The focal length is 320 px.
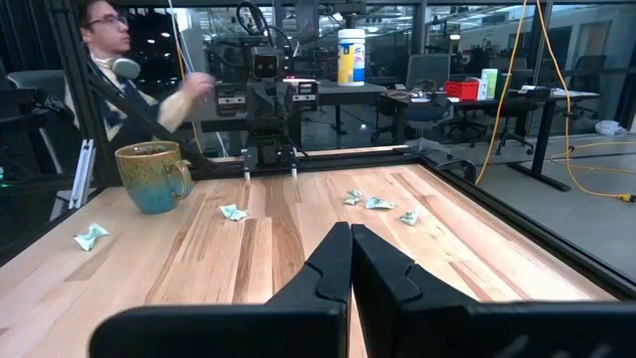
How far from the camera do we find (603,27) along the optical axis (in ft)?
12.92

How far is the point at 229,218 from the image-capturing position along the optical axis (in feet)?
1.78

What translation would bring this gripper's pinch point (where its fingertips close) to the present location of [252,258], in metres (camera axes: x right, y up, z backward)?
(-0.106, -0.086, -0.322)

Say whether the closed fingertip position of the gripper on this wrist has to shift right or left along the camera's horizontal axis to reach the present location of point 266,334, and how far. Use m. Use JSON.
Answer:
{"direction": "left", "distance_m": 0.017}

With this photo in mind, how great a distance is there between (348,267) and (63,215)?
0.68 m

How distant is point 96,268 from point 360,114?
3.55 metres

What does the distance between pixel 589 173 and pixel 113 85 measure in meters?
3.89

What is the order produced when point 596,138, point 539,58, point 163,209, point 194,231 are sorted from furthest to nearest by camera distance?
point 596,138, point 539,58, point 163,209, point 194,231

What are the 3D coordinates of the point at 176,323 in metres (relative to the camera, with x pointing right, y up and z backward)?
(-0.016, -0.016, -0.035)

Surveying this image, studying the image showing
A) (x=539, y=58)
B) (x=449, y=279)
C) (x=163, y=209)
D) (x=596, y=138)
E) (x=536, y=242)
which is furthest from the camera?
(x=596, y=138)

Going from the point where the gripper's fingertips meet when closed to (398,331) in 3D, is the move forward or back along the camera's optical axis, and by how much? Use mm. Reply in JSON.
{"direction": "back", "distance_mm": 50}

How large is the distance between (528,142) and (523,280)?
385.0 centimetres

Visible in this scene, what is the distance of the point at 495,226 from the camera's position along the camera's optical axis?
19.37 inches

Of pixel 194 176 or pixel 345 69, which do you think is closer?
pixel 194 176

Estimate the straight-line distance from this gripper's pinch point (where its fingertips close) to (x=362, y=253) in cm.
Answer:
2.6

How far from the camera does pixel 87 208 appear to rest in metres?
0.60

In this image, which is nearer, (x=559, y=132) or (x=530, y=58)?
(x=530, y=58)

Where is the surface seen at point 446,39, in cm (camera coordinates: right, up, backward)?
(145.0, 166.7, -379.4)

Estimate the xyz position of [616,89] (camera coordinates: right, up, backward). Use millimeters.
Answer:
(3785, 1180, -4138)

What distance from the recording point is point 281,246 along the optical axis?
456 millimetres

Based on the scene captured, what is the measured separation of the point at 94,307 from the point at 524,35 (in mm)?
4460

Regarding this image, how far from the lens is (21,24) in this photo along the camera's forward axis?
6.612 feet

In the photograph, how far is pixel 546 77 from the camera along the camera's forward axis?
11.792 ft

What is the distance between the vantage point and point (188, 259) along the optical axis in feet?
1.42

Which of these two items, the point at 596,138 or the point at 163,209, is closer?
the point at 163,209

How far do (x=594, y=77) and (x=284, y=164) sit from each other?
508.1 cm

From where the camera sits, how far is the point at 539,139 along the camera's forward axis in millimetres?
3001
